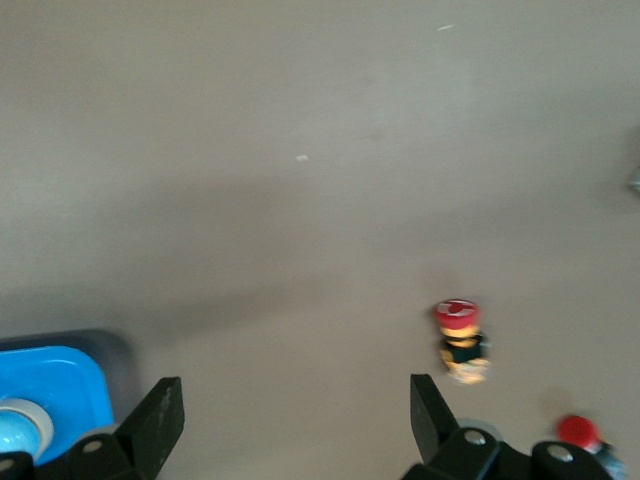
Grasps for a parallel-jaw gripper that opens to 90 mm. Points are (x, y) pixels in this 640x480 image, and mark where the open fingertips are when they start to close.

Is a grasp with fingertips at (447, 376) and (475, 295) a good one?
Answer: Yes

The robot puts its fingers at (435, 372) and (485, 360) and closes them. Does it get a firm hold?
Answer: Yes

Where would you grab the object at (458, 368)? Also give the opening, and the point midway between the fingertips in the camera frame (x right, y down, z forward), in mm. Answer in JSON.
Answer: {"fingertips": [[431, 344], [487, 329]], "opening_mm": 60, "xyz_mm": [138, 96, 388]}

